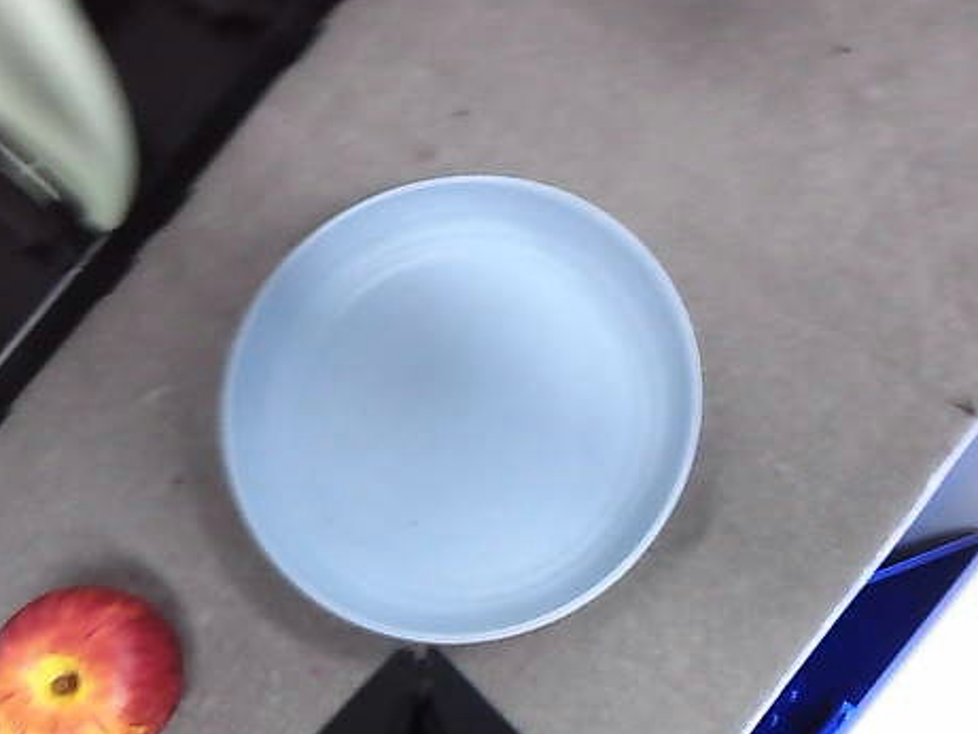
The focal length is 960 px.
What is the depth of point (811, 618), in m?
0.36
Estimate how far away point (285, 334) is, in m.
0.43
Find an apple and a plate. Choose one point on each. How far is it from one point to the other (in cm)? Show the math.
Apple: pixel (83, 686), depth ≈ 37.9 cm
Plate: pixel (465, 387), depth ≈ 41.2 cm
Difference across the image ≈ 19.4 cm
Depth difference = 41.2 - 37.9 = 3.3 cm
Distance = √(difference across the image² + depth difference²) = √(19.4² + 3.3²) = 19.7 cm
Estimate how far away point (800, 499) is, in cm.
37.5
